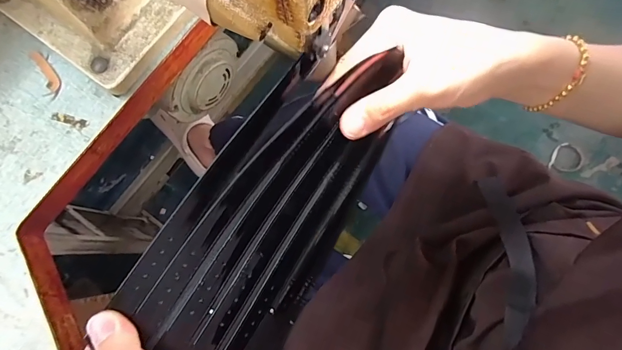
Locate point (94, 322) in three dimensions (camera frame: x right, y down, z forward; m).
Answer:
(-0.113, 0.077, 0.192)

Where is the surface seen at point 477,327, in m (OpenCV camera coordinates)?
(0.171, 0.157, 0.379)

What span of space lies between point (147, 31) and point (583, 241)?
484mm

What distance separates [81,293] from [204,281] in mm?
960

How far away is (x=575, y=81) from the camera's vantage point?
0.244 metres

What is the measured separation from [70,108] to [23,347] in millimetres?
217

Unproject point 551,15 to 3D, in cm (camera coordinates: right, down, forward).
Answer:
(75.6, -50.1, 115.8)

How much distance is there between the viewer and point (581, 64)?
0.239 metres

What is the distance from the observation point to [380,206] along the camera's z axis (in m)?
0.545

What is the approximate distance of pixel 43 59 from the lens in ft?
1.208

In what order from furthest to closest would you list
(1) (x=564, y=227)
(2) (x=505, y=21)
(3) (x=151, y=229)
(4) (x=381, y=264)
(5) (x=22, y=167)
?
(2) (x=505, y=21), (3) (x=151, y=229), (4) (x=381, y=264), (1) (x=564, y=227), (5) (x=22, y=167)

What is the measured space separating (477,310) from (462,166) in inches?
7.51

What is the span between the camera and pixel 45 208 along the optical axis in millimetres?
355

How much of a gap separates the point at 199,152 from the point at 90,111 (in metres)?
0.448

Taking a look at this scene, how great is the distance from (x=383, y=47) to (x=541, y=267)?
0.967ft

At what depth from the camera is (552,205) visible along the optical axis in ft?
1.512

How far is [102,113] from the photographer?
1.175 feet

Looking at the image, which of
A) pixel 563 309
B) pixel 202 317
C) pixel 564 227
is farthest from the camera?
pixel 564 227

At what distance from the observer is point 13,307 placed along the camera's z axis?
1.053 ft

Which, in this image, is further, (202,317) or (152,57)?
(152,57)

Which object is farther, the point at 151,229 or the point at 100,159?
the point at 151,229

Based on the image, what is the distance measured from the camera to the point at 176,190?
42.81 inches

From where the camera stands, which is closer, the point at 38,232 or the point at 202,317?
the point at 202,317
